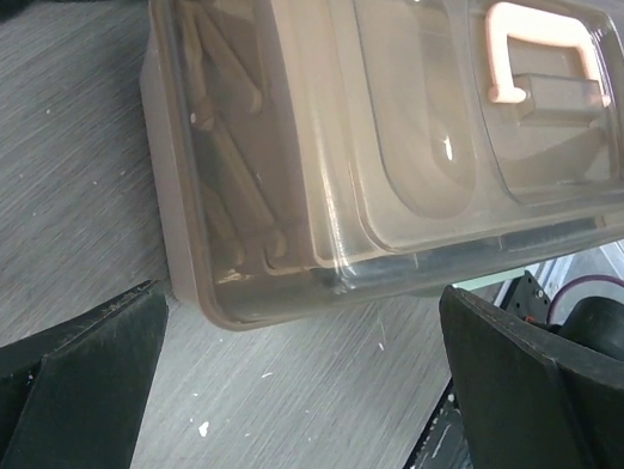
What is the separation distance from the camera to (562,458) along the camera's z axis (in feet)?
0.258

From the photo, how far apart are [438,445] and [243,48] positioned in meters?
0.433

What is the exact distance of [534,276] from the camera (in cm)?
59.0

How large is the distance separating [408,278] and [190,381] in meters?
0.222

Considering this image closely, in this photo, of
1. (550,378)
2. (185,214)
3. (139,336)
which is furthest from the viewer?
(185,214)

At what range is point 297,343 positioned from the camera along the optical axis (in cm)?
40.9

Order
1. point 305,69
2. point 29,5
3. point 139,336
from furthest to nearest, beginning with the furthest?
point 29,5 > point 305,69 > point 139,336

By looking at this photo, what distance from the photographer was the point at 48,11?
1.103 ft

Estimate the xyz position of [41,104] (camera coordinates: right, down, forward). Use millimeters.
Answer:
(-190, -91, 326)

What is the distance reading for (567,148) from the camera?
11.30 inches

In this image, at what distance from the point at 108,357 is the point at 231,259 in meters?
0.145

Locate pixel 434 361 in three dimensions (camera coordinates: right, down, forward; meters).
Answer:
(0.129, 0.134, 0.492)

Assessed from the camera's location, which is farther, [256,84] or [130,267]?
[130,267]

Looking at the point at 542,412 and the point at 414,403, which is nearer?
the point at 542,412

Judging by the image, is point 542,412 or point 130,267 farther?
point 130,267

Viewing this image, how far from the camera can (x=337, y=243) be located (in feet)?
0.625

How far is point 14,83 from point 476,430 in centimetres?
35.4

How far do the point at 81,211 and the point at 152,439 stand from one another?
0.566 feet

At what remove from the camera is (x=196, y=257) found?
0.256m

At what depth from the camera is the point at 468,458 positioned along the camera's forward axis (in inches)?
19.53

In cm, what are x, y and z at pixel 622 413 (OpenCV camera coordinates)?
(4.3, 2.5, 6.4)

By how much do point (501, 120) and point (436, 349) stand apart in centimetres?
30.5

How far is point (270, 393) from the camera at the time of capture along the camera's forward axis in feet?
1.278
